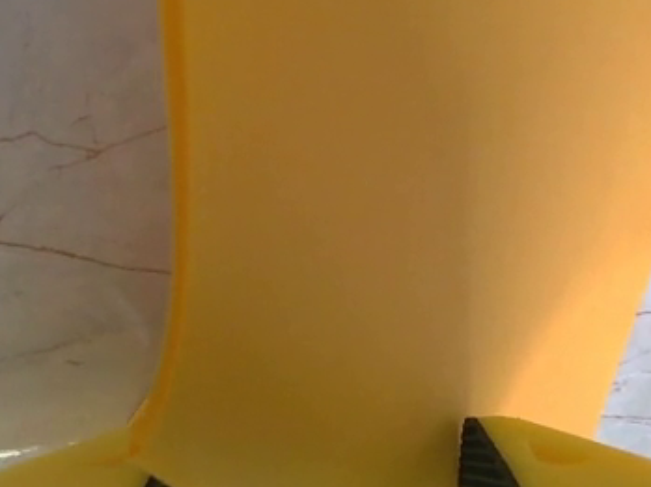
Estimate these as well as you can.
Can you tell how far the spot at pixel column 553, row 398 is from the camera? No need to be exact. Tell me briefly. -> Roughly 127 millimetres from the viewpoint.
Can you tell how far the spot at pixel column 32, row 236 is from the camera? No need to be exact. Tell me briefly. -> Roughly 77 millimetres from the viewpoint.
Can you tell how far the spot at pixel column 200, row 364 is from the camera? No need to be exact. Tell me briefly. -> Roughly 91 millimetres from the viewpoint.
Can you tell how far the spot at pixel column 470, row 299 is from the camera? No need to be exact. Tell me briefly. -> Roughly 104 millimetres from the viewpoint.
